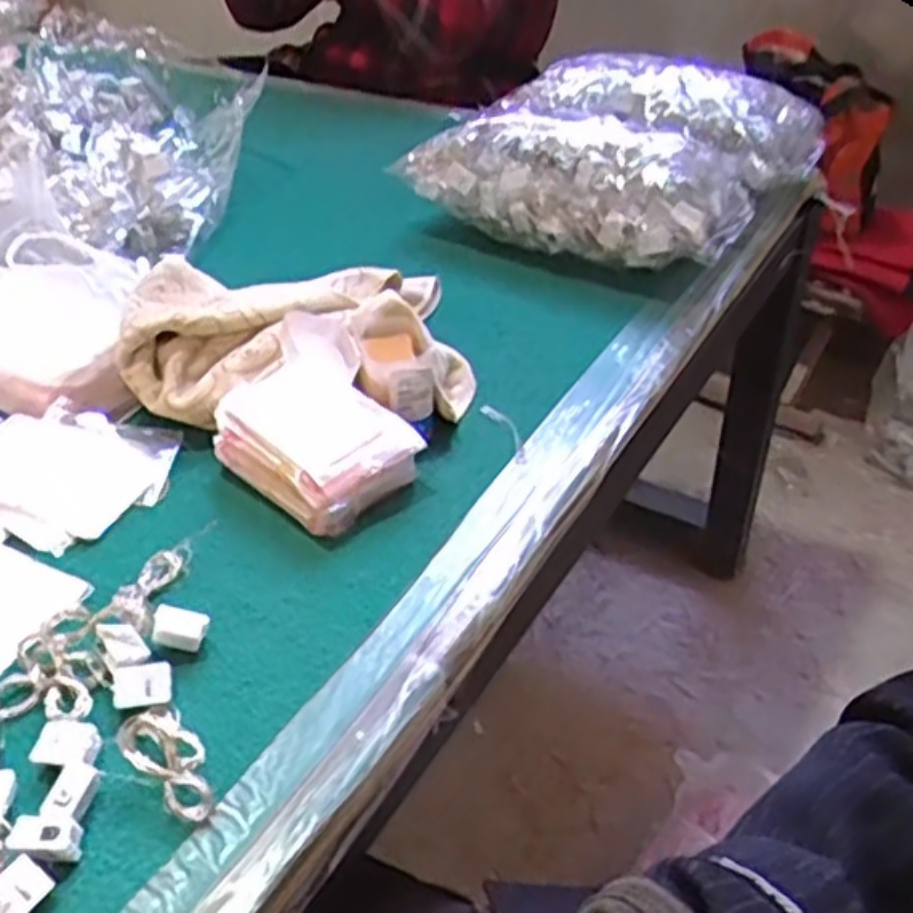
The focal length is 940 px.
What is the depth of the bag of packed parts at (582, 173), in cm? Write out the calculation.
Opposite edges: (444, 131), (804, 181)
Physical size ≈ 33.9 cm
Size in the image = sqrt((804 - 444)^2 + (181 - 131)^2) = 363 px
Depth = focal length * physical size / size in the image = 940 * 33.9 / 363 = 87.8 cm
